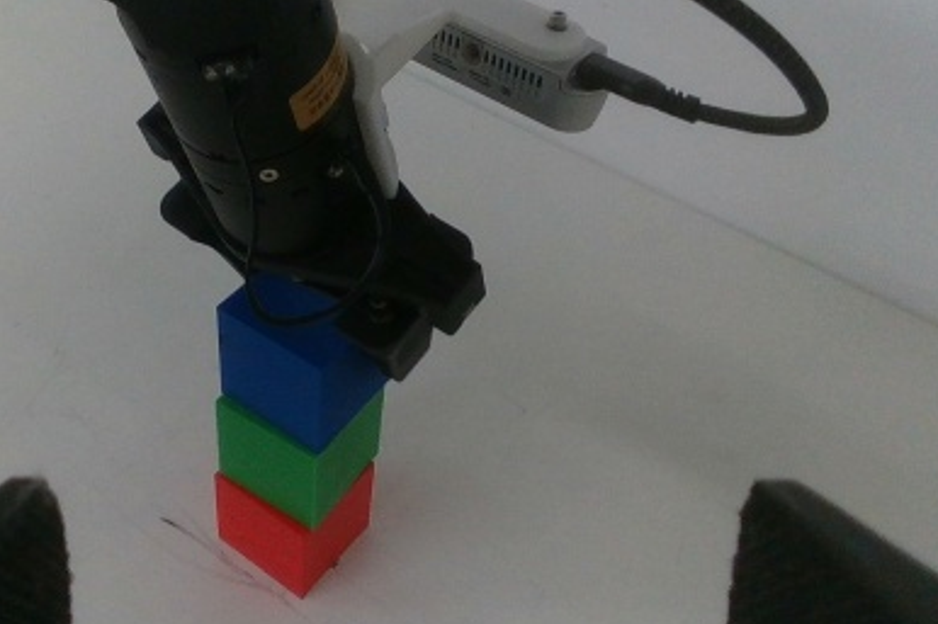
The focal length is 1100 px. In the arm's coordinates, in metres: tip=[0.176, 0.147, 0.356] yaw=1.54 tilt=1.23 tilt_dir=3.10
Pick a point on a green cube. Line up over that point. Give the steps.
Green cube: at (302, 479)
Spot straight below the gripper: below the image
Offset right in the image ~ -0.014 m
Offset up in the image ~ 0.205 m
Image right, in the arm's axes = (cos(yaw), sin(yaw)) = (cos(1.54), sin(1.54)) = (0.031, 1.000)
Image up, in the arm's axes = (-sin(yaw), cos(yaw)) = (-1.000, 0.031)
Move = offset right * image right + offset up * image up = -0.014 * (0.031, 1.000) + 0.205 * (-1.000, 0.031) = (-0.205, -0.008) m
Target = tip + move = (0.176, 0.147) + (-0.205, -0.008) = (-0.029, 0.139) m
Distance to move = sqrt((-0.205)**2 + (-0.008)**2) = 0.205 m
Lined up to begin with (within 0.02 m)? 0.205 >= 0.02, so no
